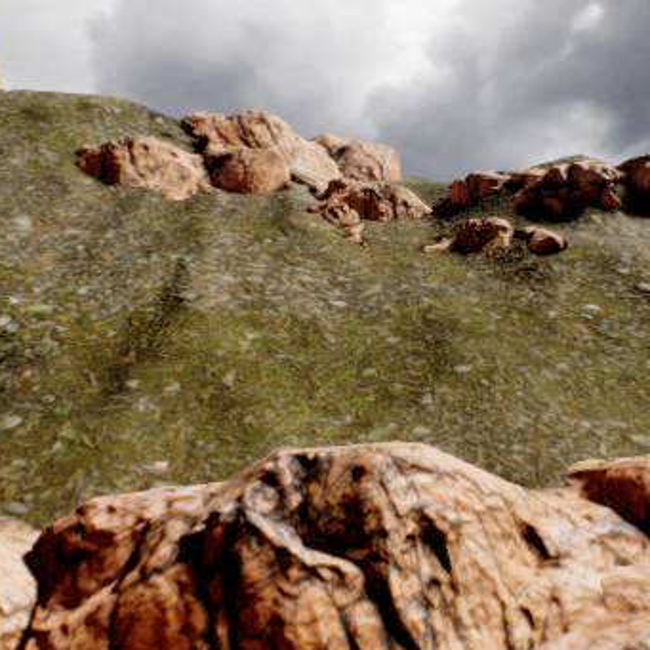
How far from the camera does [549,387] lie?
120 ft

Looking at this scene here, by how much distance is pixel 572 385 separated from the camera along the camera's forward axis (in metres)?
37.0

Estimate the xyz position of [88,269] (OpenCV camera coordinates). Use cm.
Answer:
(-2008, -506, 5593)

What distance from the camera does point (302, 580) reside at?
19690 millimetres

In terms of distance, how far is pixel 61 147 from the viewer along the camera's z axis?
81.1m

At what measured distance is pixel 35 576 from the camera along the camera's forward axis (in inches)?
960

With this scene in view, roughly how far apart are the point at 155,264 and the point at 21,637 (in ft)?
124

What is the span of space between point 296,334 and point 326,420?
36.6ft

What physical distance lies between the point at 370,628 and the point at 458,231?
52.9 meters

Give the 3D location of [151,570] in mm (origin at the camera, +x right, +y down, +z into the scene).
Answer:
(-5442, 7871, 21514)

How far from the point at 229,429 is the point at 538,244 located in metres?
34.4

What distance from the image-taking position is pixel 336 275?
185 ft

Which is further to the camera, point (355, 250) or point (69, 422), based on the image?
point (355, 250)

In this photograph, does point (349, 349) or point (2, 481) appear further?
point (349, 349)

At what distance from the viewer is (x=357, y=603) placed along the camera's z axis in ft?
63.4

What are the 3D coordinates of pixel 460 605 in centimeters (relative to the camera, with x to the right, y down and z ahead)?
(449, 900, 2015)

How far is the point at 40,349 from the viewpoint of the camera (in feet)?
148

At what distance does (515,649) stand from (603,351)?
86.6 ft

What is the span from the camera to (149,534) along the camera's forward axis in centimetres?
2304

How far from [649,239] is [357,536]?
5019 centimetres

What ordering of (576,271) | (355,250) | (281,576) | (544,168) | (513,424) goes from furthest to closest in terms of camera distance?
(544,168), (355,250), (576,271), (513,424), (281,576)

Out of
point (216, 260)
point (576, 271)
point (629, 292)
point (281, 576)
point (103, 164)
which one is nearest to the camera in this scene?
point (281, 576)

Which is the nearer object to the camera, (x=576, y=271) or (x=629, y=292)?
(x=629, y=292)
